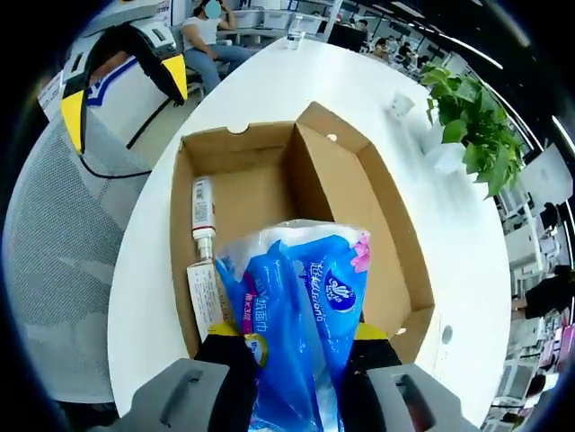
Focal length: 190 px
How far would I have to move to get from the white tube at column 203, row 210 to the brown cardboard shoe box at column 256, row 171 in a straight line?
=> 110 mm
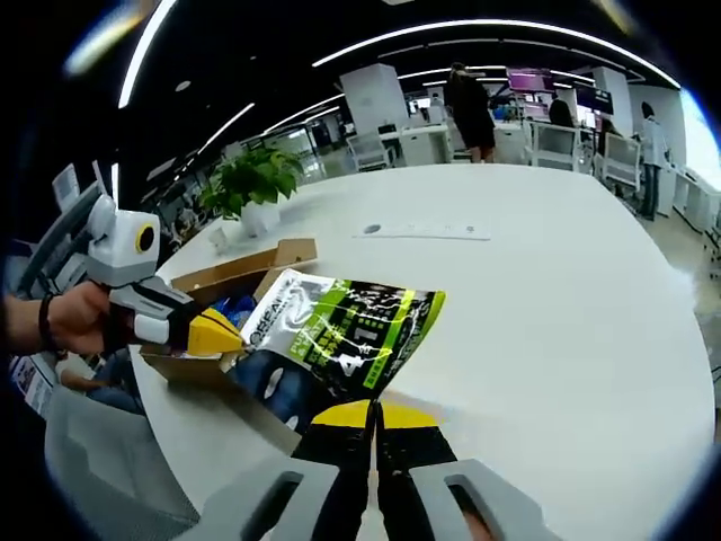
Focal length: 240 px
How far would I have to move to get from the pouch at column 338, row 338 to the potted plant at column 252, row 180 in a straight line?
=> 672 mm
